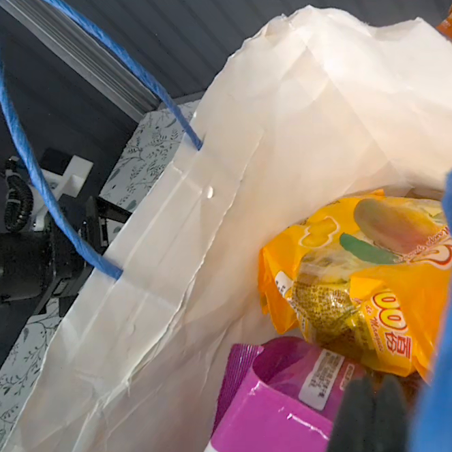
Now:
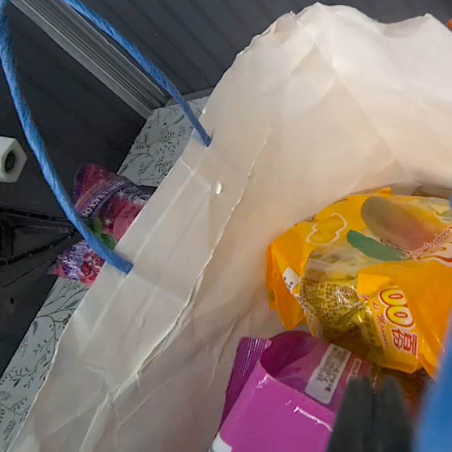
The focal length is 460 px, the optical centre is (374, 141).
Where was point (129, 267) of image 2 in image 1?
[119, 273]
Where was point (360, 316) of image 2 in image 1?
[353, 320]
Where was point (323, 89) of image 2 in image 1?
[315, 92]
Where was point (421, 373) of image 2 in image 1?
[415, 377]
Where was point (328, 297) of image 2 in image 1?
[320, 301]
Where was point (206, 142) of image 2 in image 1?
[198, 146]
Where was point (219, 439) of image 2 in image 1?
[210, 447]
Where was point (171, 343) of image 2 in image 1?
[162, 349]
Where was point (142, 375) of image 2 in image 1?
[133, 382]
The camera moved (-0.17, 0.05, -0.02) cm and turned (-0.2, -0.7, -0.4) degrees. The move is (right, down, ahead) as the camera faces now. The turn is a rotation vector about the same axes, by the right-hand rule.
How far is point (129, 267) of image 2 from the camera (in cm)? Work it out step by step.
Match in image 1: (119, 273)
Lens distortion: small, but non-square pixels can throw off triangulation
Estimated depth ≈ 23.4 cm
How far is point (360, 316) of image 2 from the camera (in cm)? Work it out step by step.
Match in image 1: (353, 320)
Lens distortion: small, but non-square pixels can throw off triangulation
Estimated depth ≈ 26.2 cm
